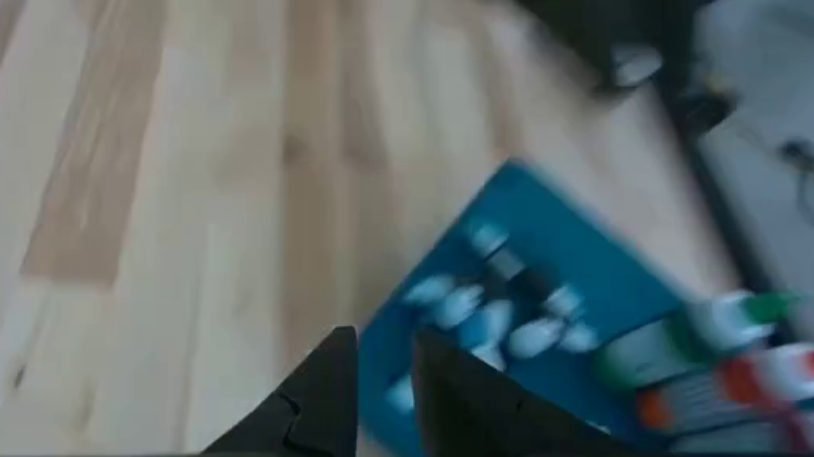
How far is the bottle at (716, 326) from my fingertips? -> It measures 25.1 centimeters.
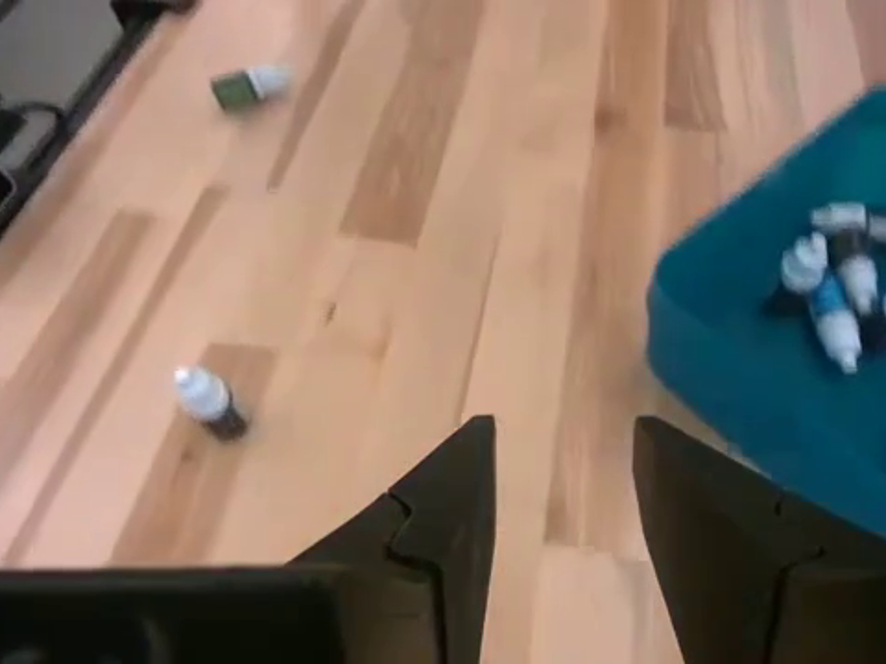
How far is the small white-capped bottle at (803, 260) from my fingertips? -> It measures 21.0 centimeters.
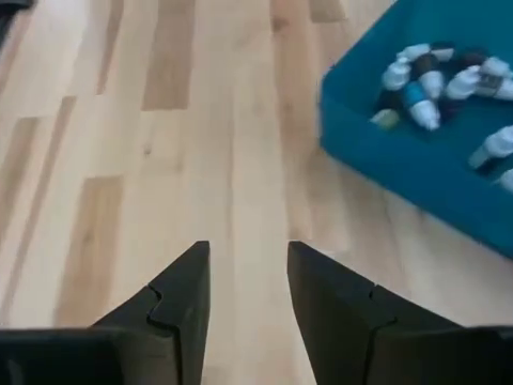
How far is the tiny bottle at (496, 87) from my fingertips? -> It measures 31.7 centimeters.
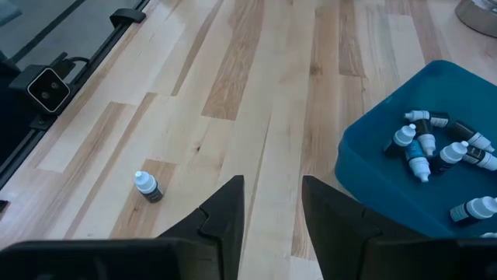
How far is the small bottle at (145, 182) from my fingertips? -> It measures 17.0 centimeters.
